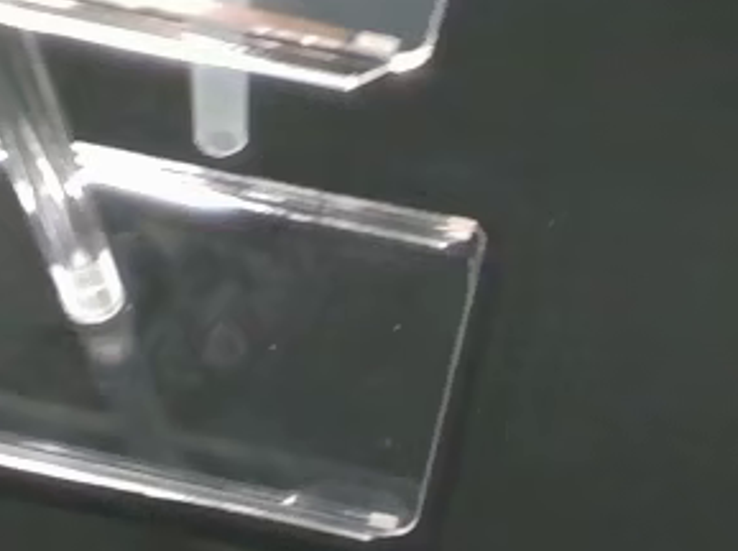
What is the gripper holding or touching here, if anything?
No gripper can be seen in the photo, so nothing is visibly being held or touched by one.
depth from camera for pixel x=644, y=21
In cm, please. Answer in JSON.
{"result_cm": 47.7}
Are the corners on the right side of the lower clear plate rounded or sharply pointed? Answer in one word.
Rounded
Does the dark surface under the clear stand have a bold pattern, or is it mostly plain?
Mostly plain
